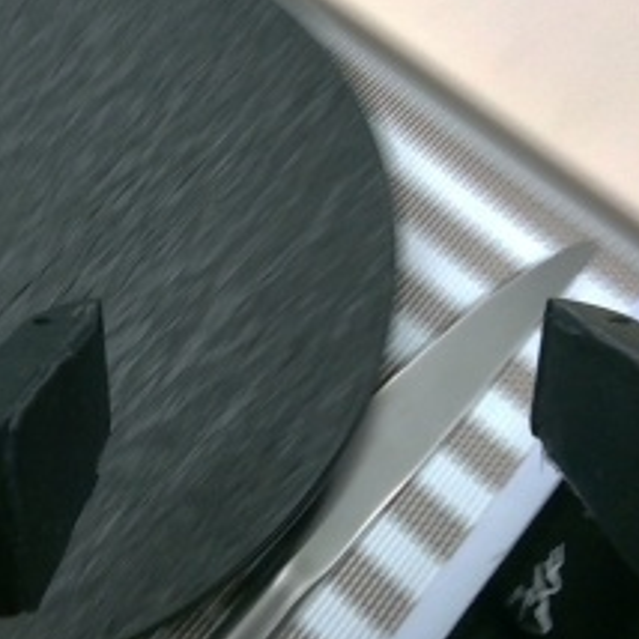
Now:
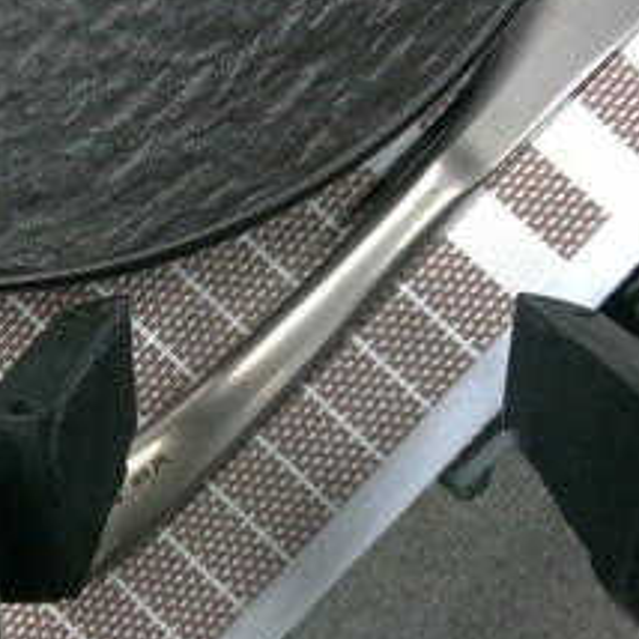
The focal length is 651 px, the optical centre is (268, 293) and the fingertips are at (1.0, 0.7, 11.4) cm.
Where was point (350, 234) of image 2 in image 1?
[225, 620]
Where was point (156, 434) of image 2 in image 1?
out of view
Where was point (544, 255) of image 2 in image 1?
[373, 634]
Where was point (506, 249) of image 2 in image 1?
[342, 633]
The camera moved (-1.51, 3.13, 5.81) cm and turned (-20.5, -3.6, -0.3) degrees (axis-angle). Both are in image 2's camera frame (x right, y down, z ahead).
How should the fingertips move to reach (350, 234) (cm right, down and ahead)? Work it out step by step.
In image 1: (225, 620)
Lens distortion: small
Without the rotation = (225, 620) rotated by (20.5, 3.6, 0.3) degrees = (268, 363)
Parallax in y = 363 − 234 = 129 px
Pixels from centre = 363 − 293 = 70 px
Depth = (focal length × move down − pixels from centre × move ahead) ÷ parallax = (651 × 3.13 − 70 × 5.81) ÷ 129 = (2037.63 − 406.7) ÷ 129 = 1630.93 ÷ 129 = 12.6 cm
Right of the camera = (x − centre x) × depth ÷ focal length = (350 − 268) × 12.6 ÷ 651 = 1.6 cm
Down from the camera = (y − centre y) × depth ÷ focal length = (234 − 293) × 12.6 ÷ 651 = -1.1 cm
Offset = (right, down, depth) − fingertips = (1.6, -1.1, 12.6) − (1.0, 0.7, 11.4) = (0.6, -1.8, 1.2) cm
Between the fingers? no
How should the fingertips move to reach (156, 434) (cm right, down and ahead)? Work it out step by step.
In image 1: out of view, so can't triangulate
Depth by eye ≈ 11.9 cm
Right of the camera = (x − centre x) × depth ÷ focal length = (156 − 268) × 11.9 ÷ 651 = -2.0 cm
Down from the camera = (y − centre y) × depth ÷ focal length = (434 − 293) × 11.9 ÷ 651 = 2.6 cm
Offset = (right, down, depth) − fingertips = (-2.0, 2.6, 11.9) − (1.0, 0.7, 11.4) = (-3.0, 1.9, 0.5) cm
Between the fingers? no
